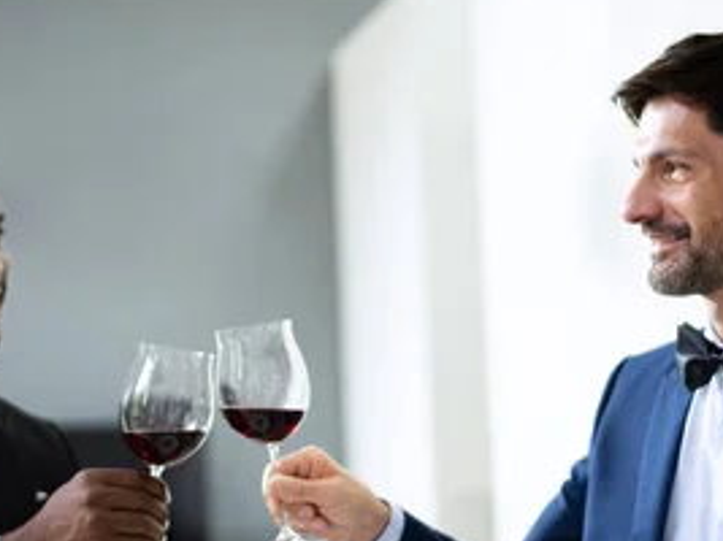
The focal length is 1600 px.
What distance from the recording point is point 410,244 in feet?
22.0

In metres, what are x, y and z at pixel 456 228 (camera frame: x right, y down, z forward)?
(0.38, -0.17, 6.42)

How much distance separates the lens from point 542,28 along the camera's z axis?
4.33 metres

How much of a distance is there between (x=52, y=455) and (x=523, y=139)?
7.63 ft

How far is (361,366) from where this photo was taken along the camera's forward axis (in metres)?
7.80

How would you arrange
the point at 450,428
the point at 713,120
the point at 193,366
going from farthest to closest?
the point at 450,428, the point at 713,120, the point at 193,366

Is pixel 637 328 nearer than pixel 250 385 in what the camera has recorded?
No

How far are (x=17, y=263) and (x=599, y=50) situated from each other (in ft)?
16.9

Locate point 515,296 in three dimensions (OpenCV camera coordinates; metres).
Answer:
(0.44, 0.07, 4.53)

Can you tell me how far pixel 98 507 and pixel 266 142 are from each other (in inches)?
278

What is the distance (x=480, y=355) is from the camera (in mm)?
6369

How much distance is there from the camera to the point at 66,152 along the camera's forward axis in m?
8.62

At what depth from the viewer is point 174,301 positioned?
8.65m

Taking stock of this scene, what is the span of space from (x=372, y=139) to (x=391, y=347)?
1022 millimetres

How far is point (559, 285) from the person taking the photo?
4191 millimetres

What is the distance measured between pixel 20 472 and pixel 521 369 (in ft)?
7.69

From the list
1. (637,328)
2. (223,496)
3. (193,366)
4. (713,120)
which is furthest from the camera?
(223,496)

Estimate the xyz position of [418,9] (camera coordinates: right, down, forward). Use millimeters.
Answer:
(233, -1066, 6642)

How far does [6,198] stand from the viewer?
8.42m

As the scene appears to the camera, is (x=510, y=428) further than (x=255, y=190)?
No

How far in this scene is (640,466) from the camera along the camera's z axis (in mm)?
2007

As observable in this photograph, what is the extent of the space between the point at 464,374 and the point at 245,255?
8.54ft

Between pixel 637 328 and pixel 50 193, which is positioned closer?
pixel 637 328
